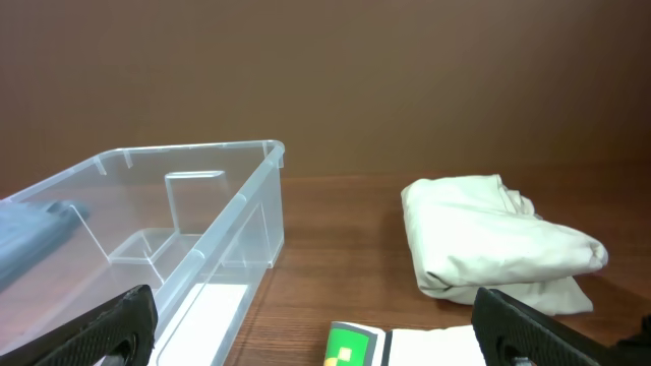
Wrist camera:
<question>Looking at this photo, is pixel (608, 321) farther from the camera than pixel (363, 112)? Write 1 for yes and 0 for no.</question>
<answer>0</answer>
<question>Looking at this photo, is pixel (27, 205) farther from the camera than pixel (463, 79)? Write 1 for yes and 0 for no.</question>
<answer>0</answer>
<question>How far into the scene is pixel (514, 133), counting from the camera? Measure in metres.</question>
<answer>0.535 m</answer>
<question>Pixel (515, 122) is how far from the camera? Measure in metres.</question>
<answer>0.526 m</answer>
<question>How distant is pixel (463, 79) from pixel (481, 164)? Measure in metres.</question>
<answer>0.153 m</answer>
